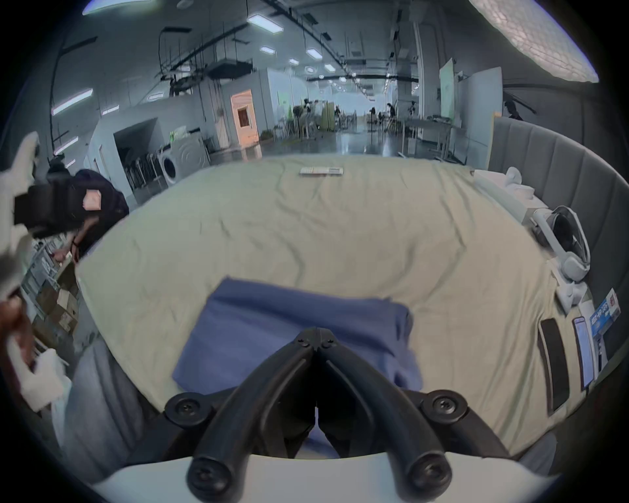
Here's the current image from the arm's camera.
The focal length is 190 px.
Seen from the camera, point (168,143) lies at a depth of 1.78 m.
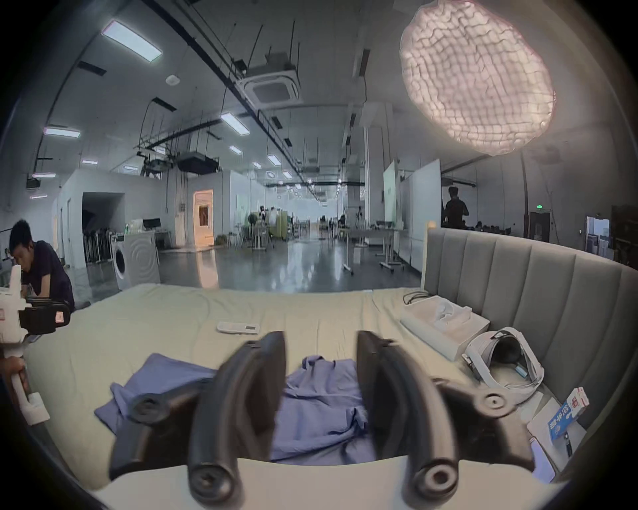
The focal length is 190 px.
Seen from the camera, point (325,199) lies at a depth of 6.99 m.
